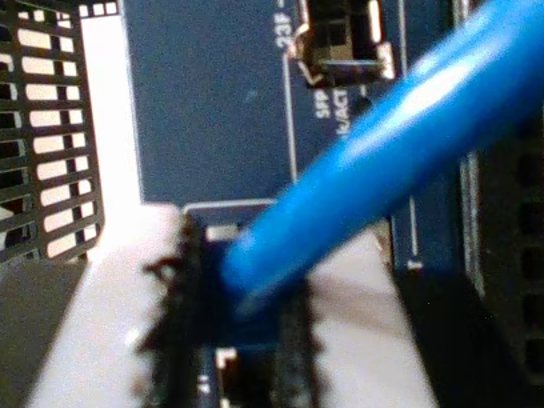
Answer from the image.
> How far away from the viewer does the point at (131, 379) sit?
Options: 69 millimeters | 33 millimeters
69 millimeters
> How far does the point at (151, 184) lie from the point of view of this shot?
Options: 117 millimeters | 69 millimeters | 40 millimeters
117 millimeters
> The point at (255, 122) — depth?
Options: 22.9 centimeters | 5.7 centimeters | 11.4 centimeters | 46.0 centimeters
11.4 centimeters
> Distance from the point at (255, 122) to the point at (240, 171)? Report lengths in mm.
7 millimeters
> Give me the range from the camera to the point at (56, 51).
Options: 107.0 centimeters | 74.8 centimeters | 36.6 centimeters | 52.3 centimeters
52.3 centimeters
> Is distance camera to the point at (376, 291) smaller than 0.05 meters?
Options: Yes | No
No
